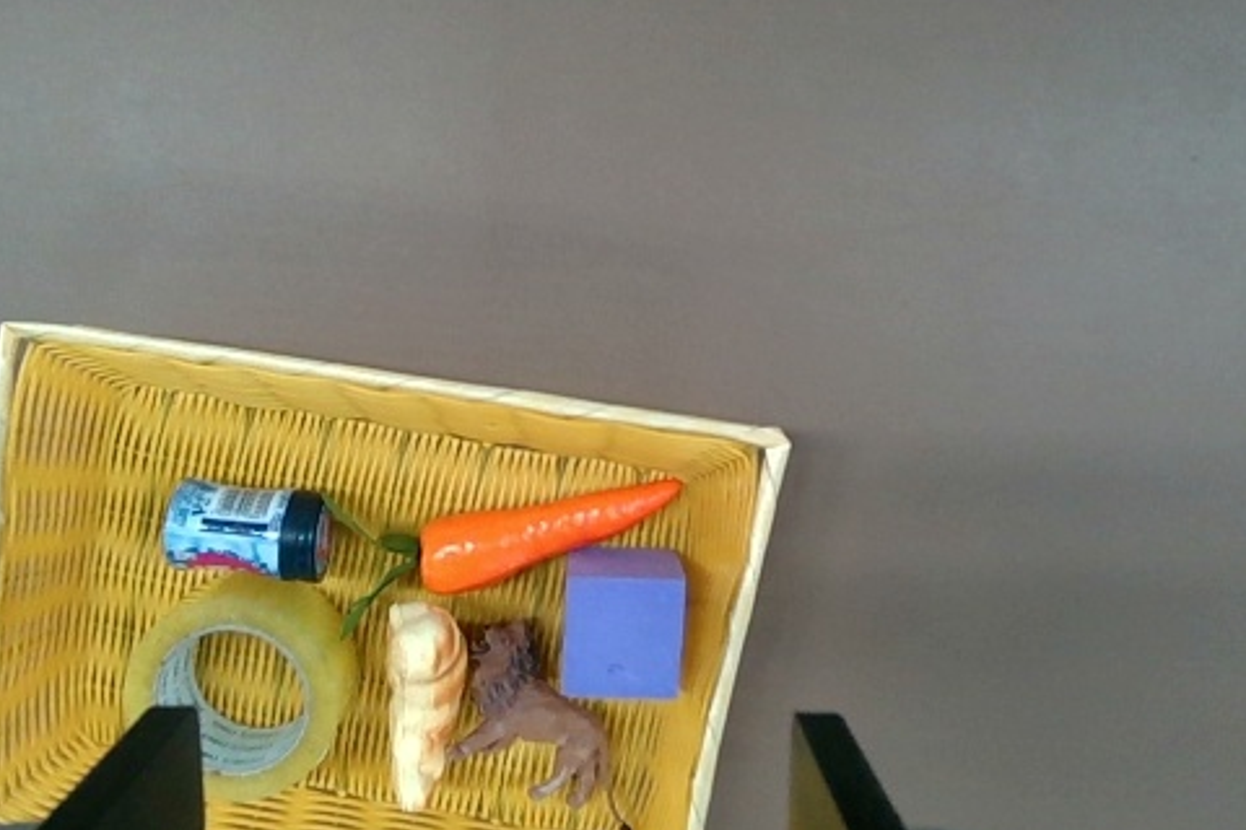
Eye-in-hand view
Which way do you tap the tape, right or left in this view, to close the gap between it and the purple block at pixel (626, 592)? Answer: right
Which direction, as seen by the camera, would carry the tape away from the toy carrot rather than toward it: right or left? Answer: left
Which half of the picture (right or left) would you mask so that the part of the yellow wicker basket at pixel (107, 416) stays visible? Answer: right
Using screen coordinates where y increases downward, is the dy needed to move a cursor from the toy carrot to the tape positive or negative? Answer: positive
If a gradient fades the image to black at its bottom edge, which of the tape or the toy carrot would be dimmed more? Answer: the tape
